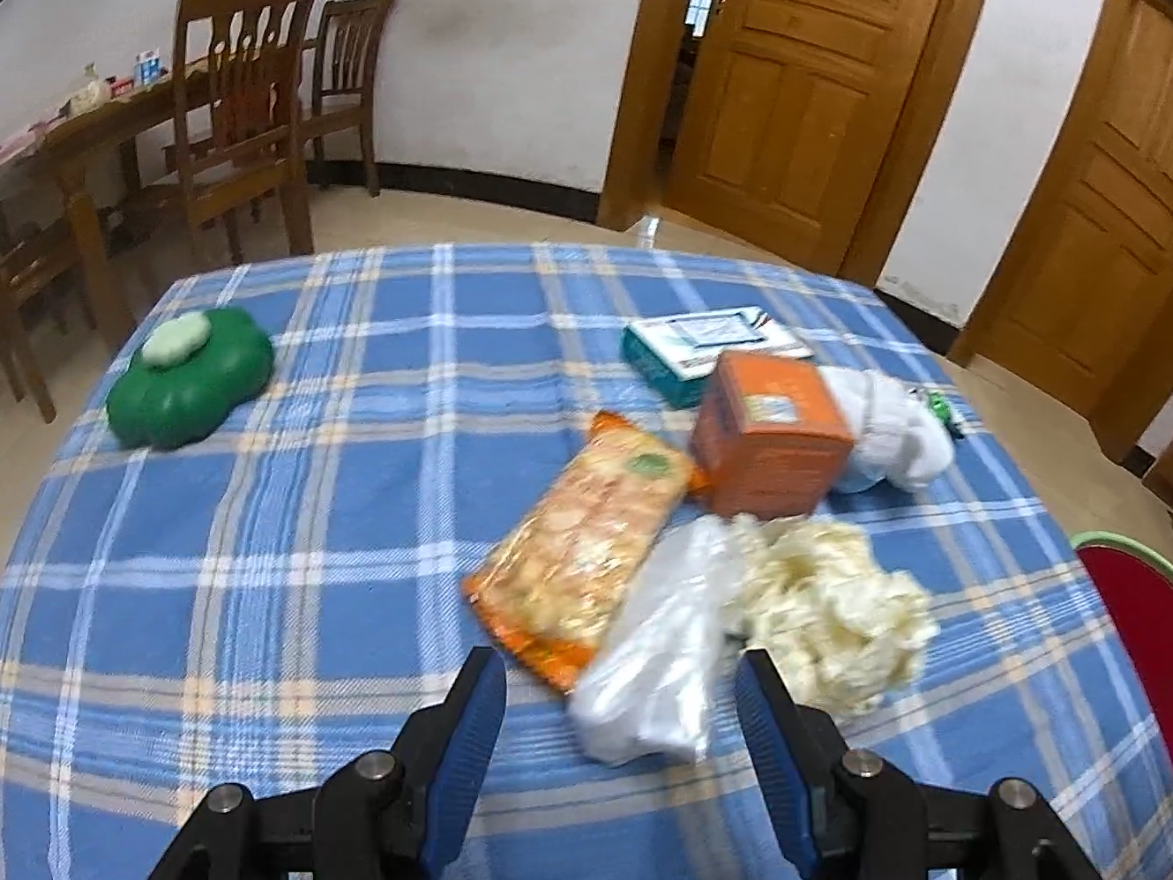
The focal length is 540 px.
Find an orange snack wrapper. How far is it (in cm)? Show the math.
Pixel: (552, 584)
Endpoints: (531, 510), (631, 578)
Span in the image = sqrt((631 - 531)^2 + (578 - 510)^2) = 121 px
Physical span: about 3.9 cm
Distance from the camera = focal length * physical span / span in the image = 540 * 3.9 / 121 = 17.4 cm
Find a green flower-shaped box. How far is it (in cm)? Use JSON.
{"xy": [199, 365], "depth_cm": 18.2}
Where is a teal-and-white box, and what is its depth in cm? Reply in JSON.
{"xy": [675, 353], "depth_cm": 24.3}
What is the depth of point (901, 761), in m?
0.154
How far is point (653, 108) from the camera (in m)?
1.456
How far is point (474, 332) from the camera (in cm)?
26.1
